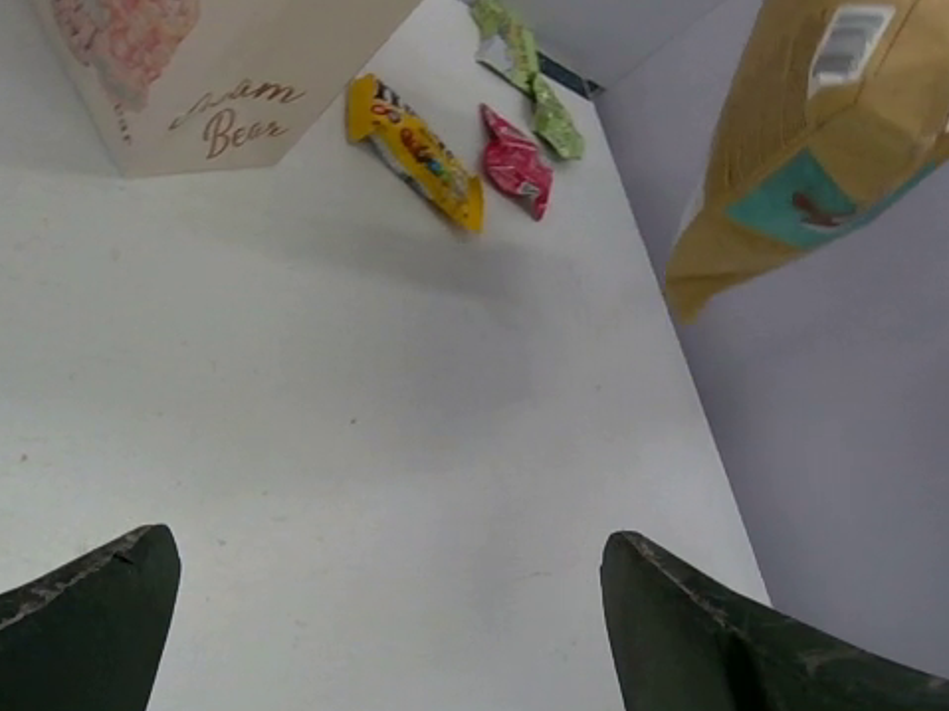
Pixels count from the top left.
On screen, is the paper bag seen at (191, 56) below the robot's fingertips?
No
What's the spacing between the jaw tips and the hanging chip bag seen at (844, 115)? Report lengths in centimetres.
30.8 centimetres
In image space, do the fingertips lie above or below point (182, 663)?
Above
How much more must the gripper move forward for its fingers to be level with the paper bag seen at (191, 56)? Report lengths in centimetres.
28.0 centimetres
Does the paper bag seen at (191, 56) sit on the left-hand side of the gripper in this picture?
Yes
